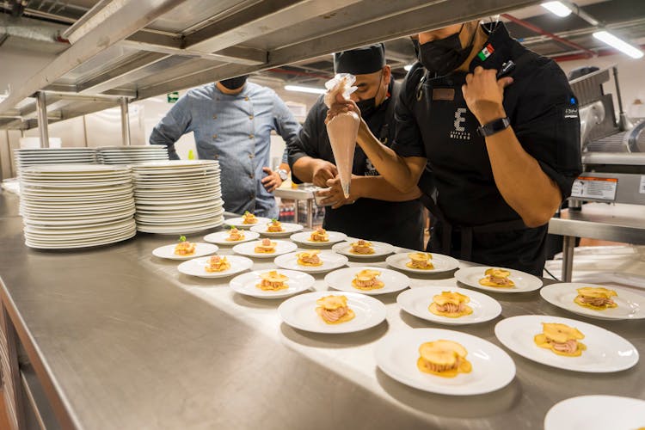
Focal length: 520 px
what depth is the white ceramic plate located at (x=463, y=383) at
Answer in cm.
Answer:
The depth is 92.8 cm.
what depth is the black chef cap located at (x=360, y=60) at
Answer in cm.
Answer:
The depth is 220.2 cm.
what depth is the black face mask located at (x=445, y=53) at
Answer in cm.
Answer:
The depth is 164.4 cm.
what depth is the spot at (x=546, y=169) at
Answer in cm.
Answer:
The depth is 156.5 cm.
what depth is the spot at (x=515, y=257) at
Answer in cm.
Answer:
The depth is 181.3 cm.
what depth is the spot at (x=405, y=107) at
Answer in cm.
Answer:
The depth is 202.5 cm.
